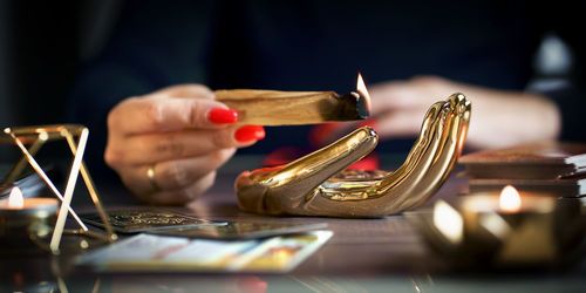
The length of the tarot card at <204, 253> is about 11.4 cm.
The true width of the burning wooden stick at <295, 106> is 1.9 cm.
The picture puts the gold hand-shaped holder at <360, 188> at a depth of 49.2 cm.
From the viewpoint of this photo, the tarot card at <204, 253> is 39.1 cm away.
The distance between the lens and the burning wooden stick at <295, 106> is 50.1 cm.
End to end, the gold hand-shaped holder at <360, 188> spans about 12.7 cm.
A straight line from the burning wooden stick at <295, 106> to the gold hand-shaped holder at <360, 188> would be 5.9 cm long.
